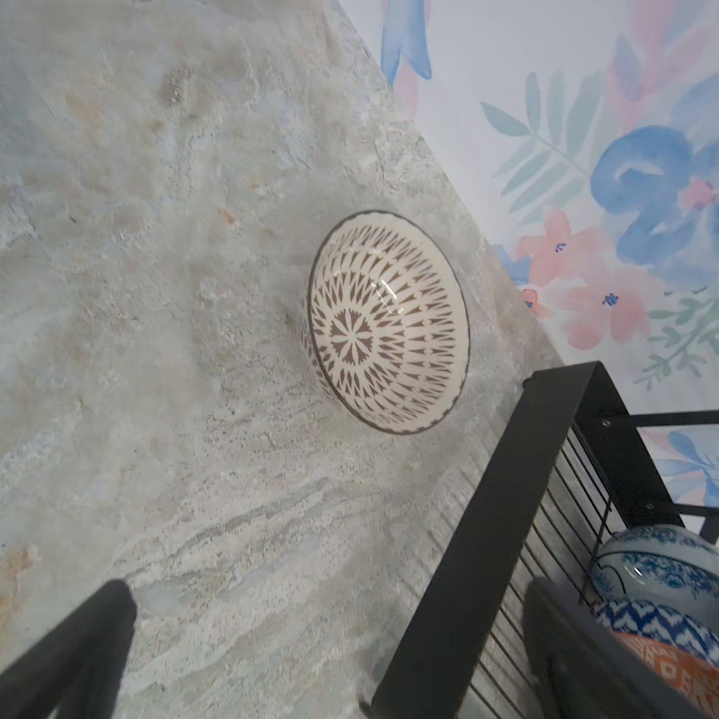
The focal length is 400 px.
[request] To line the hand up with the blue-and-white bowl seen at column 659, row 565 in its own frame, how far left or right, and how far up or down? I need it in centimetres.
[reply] Shift 26.3 cm to the right and 18.2 cm down.
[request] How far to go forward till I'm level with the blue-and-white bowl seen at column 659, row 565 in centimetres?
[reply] 15.3 cm in the pointing direction.
